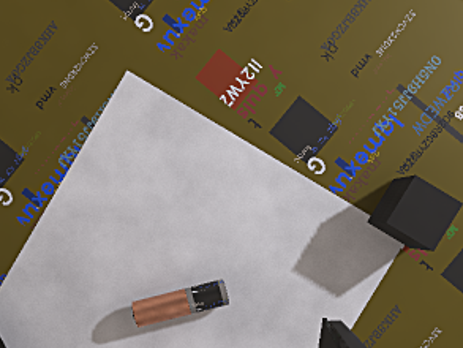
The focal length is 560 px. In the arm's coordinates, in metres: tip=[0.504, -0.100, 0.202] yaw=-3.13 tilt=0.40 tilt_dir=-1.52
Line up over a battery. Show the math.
Battery: pixel (180, 302)
Going straight down, the gripper lands at: (165, 257)
Gap right in the image ≈ 0.011 m
Gap up in the image ≈ -0.030 m
Image right, in the arm's axes = (cos(yaw), sin(yaw)) = (cos(-3.13), sin(-3.13)) = (-1.000, -0.012)
Image up, in the arm's axes = (-sin(yaw), cos(yaw)) = (0.012, -1.000)
Move = gap right × image right + gap up × image up = 0.011 × (-1.000, -0.012) + (-0.030) × (0.012, -1.000) = (-0.011, 0.030) m
Goal = tip + move = (0.504, -0.100) + (-0.011, 0.030) = (0.493, -0.070) m
Distance to move = √((-0.011)² + 0.030²) = 0.032 m
Lined up already (within 0.02 m)? 0.032 ≥ 0.02, so no
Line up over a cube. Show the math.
Cube: pixel (414, 212)
Going straight down, the gripper lands at: (165, 257)
Gap right in the image ≈ 0.158 m
Gap up in the image ≈ 0.032 m
Image right, in the arm's axes = (cos(yaw), sin(yaw)) = (cos(-3.13), sin(-3.13)) = (-1.000, -0.012)
Image up, in the arm's axes = (-sin(yaw), cos(yaw)) = (0.012, -1.000)
Move = gap right × image right + gap up × image up = 0.158 × (-1.000, -0.012) + 0.032 × (0.012, -1.000) = (-0.158, -0.034) m
Goal = tip + move = (0.504, -0.100) + (-0.158, -0.034) = (0.346, -0.134) m
Distance to move = √((-0.158)² + (-0.034)²) = 0.162 m
Lined up already (within 0.02 m)? 0.162 ≥ 0.02, so no
